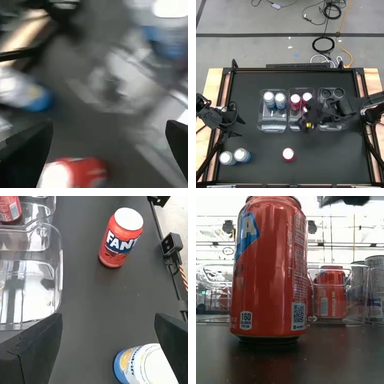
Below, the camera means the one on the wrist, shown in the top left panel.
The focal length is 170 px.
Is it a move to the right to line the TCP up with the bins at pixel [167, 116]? yep
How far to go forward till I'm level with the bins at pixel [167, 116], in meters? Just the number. 0.193
